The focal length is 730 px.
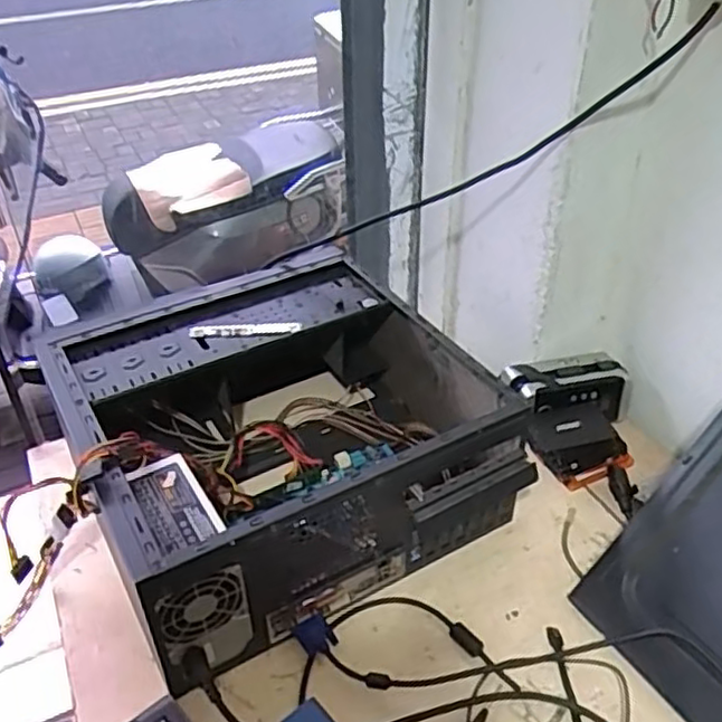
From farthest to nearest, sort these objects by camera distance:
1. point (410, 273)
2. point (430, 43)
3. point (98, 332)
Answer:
1. point (410, 273)
2. point (430, 43)
3. point (98, 332)

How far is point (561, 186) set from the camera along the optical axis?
0.80 m

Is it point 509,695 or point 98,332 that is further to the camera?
point 98,332

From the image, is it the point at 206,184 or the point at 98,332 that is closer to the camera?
the point at 98,332

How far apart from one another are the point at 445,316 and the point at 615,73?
45.8 cm

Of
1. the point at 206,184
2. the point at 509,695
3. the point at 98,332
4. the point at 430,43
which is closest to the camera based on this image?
the point at 509,695

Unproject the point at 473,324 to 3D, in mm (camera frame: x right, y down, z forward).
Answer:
(161, -52, 1049)

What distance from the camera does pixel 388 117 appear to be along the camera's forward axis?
94.3 cm

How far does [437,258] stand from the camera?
1066 mm

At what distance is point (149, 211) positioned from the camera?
1848 millimetres

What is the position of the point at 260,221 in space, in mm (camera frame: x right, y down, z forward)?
(-275, -383, 2014)

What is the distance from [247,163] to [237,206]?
13.4 centimetres

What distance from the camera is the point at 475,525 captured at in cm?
80.4

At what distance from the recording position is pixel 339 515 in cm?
66.6

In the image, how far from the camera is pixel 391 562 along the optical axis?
751mm

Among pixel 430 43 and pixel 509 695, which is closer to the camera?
pixel 509 695

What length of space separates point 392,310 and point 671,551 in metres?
0.41

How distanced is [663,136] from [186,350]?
0.57 meters

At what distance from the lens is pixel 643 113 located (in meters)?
0.76

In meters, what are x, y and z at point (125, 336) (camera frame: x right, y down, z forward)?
(-0.263, -0.027, 0.818)

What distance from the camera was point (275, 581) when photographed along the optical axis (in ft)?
2.19

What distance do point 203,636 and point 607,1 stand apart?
685 millimetres

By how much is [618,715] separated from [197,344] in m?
0.56
